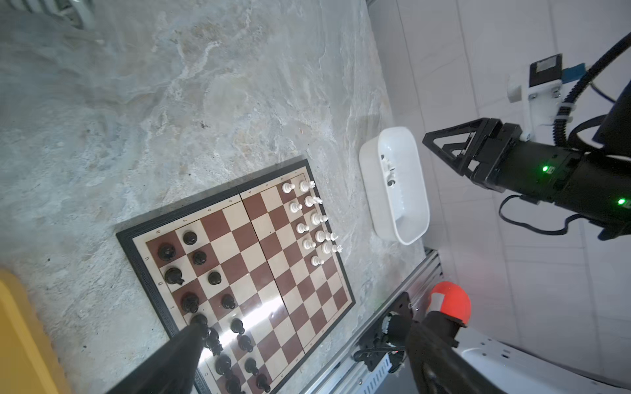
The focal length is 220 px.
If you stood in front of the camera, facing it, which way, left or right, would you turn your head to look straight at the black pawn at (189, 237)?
right
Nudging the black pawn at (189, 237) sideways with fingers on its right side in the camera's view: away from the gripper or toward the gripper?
away from the gripper
